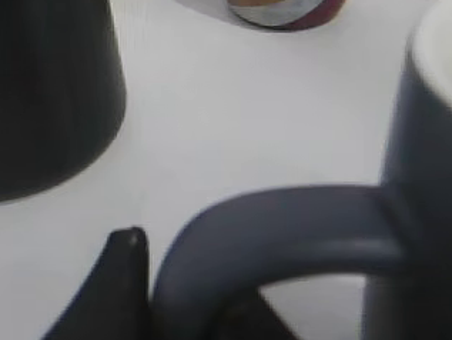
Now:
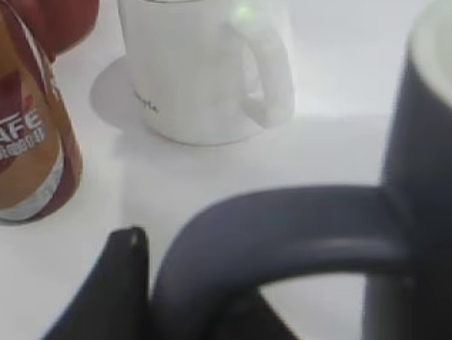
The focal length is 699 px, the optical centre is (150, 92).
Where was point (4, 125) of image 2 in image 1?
out of view
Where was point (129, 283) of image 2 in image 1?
on the gripper
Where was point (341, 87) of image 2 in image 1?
out of view
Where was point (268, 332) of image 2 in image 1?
on the gripper
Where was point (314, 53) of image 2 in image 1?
out of view
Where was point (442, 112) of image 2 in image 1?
on the gripper
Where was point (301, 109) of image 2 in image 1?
out of view
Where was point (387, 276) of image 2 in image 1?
on the gripper
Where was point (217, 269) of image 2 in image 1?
on the gripper
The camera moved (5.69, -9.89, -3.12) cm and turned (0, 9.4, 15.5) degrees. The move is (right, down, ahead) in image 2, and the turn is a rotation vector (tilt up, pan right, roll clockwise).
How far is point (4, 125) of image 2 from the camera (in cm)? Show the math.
Same point in image 1: out of view, so can't triangulate
Depth ≈ 31.1 cm
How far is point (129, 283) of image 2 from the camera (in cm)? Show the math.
Same point in image 1: it moves with the camera, so can't triangulate
Depth ≈ 9.6 cm
